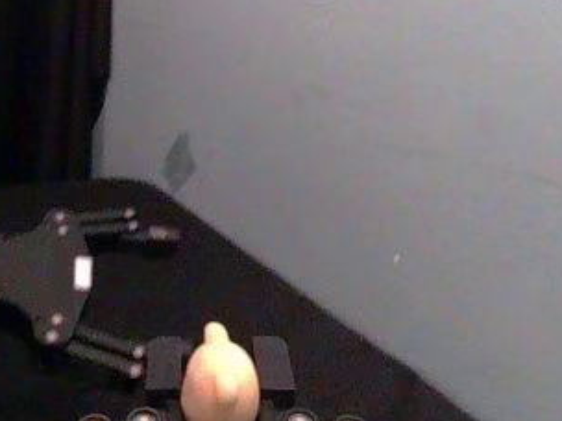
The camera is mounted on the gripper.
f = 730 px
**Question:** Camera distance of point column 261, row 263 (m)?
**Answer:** ~0.723 metres

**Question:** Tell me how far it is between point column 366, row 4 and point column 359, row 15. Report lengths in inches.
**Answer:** ~0.5 inches

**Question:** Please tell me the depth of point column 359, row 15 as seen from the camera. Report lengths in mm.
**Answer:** ~587 millimetres

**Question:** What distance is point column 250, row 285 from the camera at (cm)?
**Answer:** ~67.7 centimetres

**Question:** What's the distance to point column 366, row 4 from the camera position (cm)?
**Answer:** ~57.8 centimetres

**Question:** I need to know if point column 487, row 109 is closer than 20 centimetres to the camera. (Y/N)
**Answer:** N

